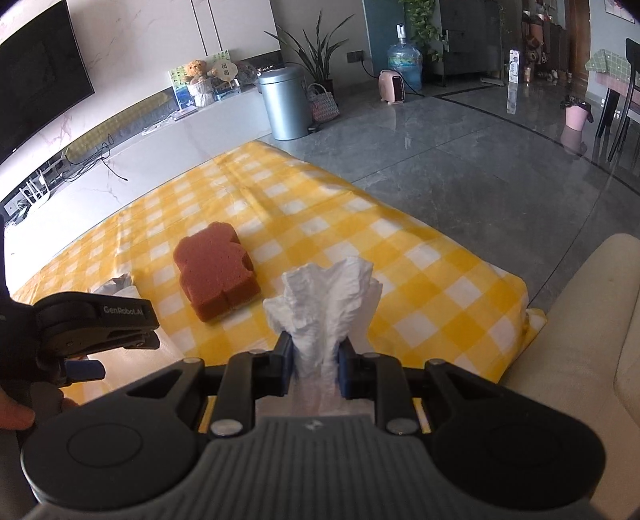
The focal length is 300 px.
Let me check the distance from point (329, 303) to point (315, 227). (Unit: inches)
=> 8.5 inches.
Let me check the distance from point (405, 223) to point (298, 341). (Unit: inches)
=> 9.5 inches.
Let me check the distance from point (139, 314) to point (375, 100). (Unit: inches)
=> 82.9 inches.
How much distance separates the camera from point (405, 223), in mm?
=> 313 millimeters.
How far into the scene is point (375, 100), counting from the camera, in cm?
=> 180.3 centimeters.
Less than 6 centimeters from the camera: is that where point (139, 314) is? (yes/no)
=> No.
